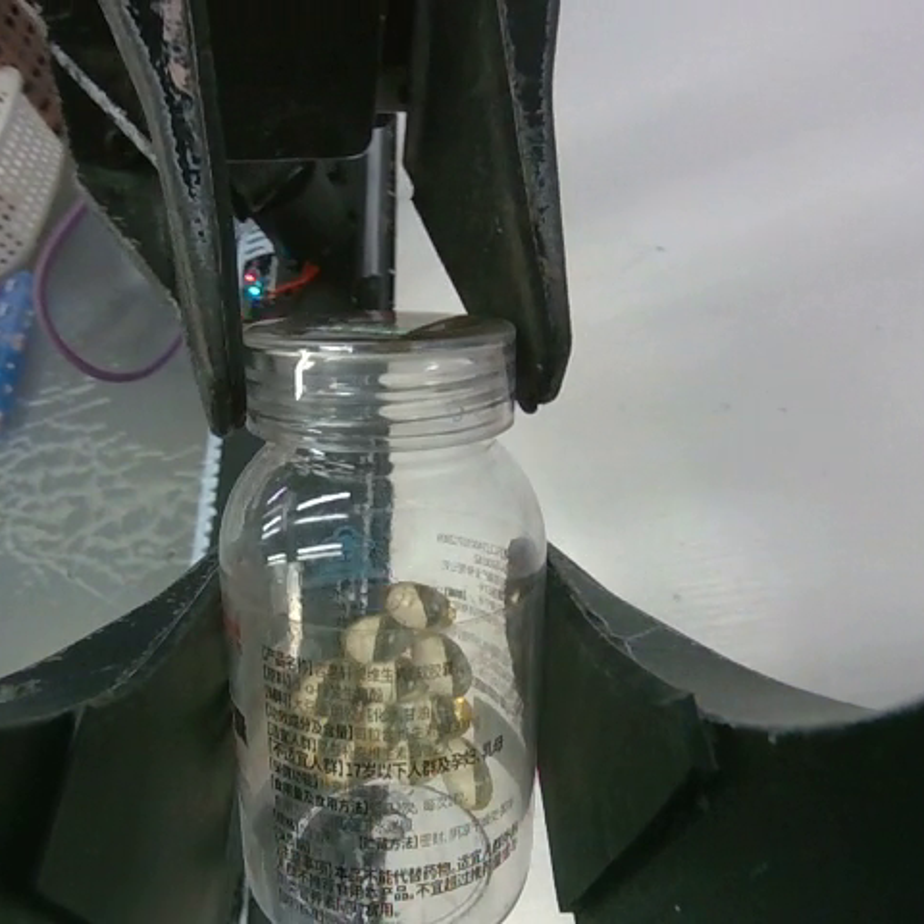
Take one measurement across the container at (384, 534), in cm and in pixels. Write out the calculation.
True size ≈ 4.6 cm
Edges: (226, 618), (539, 618)
Apparent size = 539 − 226 = 313 px
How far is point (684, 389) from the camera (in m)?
0.401
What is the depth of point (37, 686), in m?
0.076
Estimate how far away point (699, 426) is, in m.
0.389
